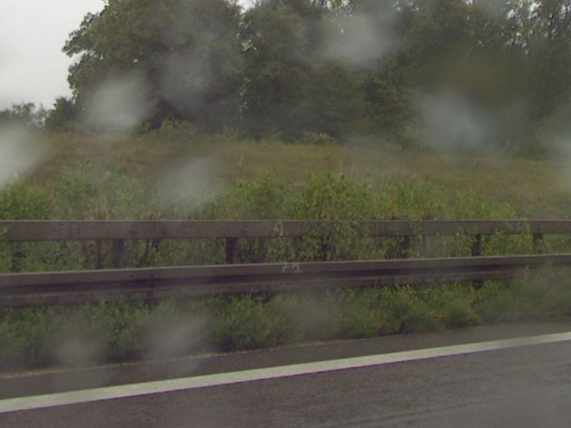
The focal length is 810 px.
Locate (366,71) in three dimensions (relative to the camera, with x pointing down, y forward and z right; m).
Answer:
(-11.70, 70.77, 6.64)

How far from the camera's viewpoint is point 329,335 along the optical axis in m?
8.67

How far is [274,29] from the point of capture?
6362cm

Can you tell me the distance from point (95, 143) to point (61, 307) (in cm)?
3415

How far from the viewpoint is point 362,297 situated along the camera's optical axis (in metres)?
9.37

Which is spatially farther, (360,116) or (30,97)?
(360,116)

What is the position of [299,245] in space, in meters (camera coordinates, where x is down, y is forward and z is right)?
(0.32, 8.91, 0.12)

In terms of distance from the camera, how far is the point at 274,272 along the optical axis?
860 centimetres

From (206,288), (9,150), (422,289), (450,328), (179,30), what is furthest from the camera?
(179,30)

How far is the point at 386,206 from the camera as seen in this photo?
10236mm

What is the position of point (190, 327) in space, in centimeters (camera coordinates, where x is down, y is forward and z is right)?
(105, 770, -92)

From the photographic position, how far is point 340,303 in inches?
352

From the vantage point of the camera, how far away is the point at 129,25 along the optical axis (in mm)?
54287

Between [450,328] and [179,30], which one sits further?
[179,30]

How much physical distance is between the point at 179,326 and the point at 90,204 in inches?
64.7

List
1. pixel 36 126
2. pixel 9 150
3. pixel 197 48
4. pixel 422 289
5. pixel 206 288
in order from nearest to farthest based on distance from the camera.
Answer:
pixel 206 288
pixel 422 289
pixel 9 150
pixel 36 126
pixel 197 48

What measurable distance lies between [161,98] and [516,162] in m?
26.0

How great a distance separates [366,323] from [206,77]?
48.6 m

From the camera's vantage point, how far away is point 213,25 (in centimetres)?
5757

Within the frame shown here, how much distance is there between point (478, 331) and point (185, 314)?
4.38m

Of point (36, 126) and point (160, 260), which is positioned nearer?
point (160, 260)

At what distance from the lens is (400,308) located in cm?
927

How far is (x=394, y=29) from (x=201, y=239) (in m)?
70.2
